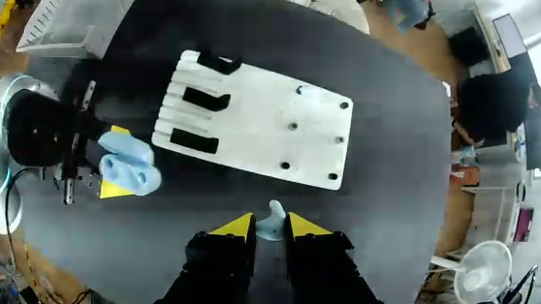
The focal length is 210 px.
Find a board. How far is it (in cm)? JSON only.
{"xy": [269, 126], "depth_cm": 30.3}
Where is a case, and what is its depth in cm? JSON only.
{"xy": [130, 166], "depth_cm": 12.4}
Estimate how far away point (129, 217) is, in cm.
24.4
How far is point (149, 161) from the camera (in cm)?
12.9
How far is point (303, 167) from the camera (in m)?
0.308
